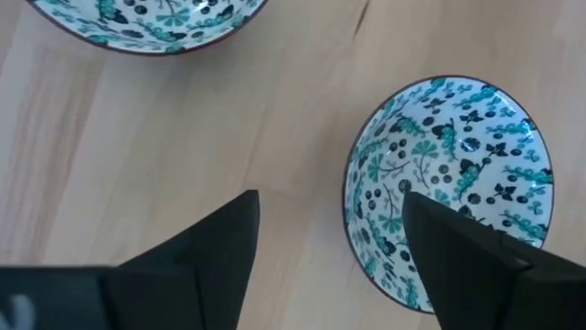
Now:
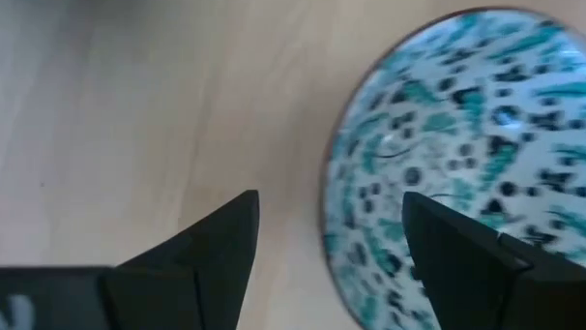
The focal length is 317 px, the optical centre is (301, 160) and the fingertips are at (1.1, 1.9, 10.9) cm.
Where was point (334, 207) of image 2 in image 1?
[350, 201]
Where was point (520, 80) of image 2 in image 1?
[476, 121]
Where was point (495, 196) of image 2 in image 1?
[465, 204]
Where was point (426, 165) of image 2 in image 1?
[415, 178]
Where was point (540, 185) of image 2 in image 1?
[494, 195]
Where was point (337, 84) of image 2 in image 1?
[354, 112]
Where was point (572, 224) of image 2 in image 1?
[516, 222]
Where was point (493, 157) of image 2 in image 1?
[463, 175]
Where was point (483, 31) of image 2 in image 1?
[448, 89]
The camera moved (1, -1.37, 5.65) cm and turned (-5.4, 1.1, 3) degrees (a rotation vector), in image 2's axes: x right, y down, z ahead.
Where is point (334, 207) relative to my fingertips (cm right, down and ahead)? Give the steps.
Match in image 1: (350, 201)
Lens distortion: small
Corrected for the turn = (350, 201) rotated by (5.4, -1.1, -3) degrees = (345, 168)
Disparity in y = 168 - 207 = -39 px
Pixels from centre = 168 - 160 = 8 px
Depth = (focal length * move down - pixels from centre * move ahead) / disparity = (317 * (-1.37) - 8 * 5.65) / (-39) = (-434.29 - 45.2) / (-39) = -479.49 / (-39) = 12.3 cm
Right of the camera = (x - centre x) * depth / focal length = (334 - 301) * 12.3 / 317 = 1.3 cm
Down from the camera = (y - centre y) * depth / focal length = (207 - 160) * 12.3 / 317 = 1.8 cm
From the fingertips = (right, down, depth) - fingertips = (1.3, 1.8, 12.3) - (1.1, 1.9, 10.9) = (0.2, -0.1, 1.4) cm
Between the fingers? maybe
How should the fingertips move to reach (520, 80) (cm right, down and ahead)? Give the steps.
Match in image 1: (476, 121)
Lens distortion: small
Corrected for the turn = (476, 121) rotated by (5.4, -1.1, -3) degrees = (468, 82)
Disparity in x = 468 - 520 = -52 px
Pixels from centre = 468 - 301 = 167 px
Depth = (focal length * move right - pixels from centre * move ahead) / disparity = (317 * 1 - 167 * 5.65) / (-52) = (317 - 943.55) / (-52) = -626.55 / (-52) = 12.0 cm
Right of the camera = (x - centre x) * depth / focal length = (520 - 301) * 12.0 / 317 = 8.3 cm
Down from the camera = (y - centre y) * depth / focal length = (80 - 160) * 12.0 / 317 = -3.0 cm
From the fingertips = (right, down, depth) - fingertips = (8.3, -3.0, 12.0) - (1.1, 1.9, 10.9) = (7.2, -4.9, 1.1) cm
Between the fingers? no
